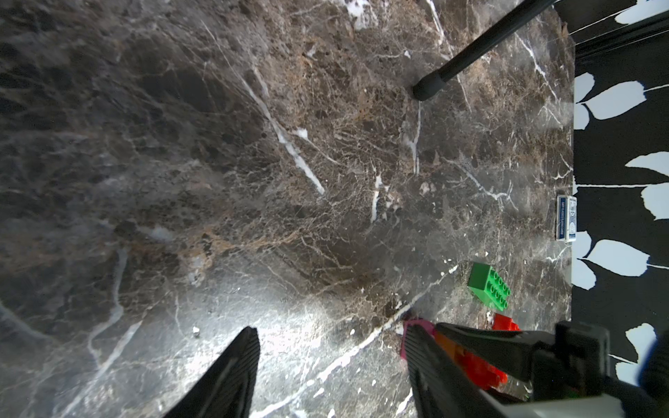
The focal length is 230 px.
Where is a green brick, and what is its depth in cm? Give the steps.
Position in the image: (486, 283)
Endpoints: (472, 268), (506, 306)
Size in the image = √((506 - 472)² + (306 - 268)²) = 51 px
Real size ≈ 6.7 cm
Distance from the camera = focal length × real size / size in the image = 230 × 6.7 / 51 = 30.2 cm
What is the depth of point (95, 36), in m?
0.104
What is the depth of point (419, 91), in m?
0.224
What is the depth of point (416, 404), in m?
0.084
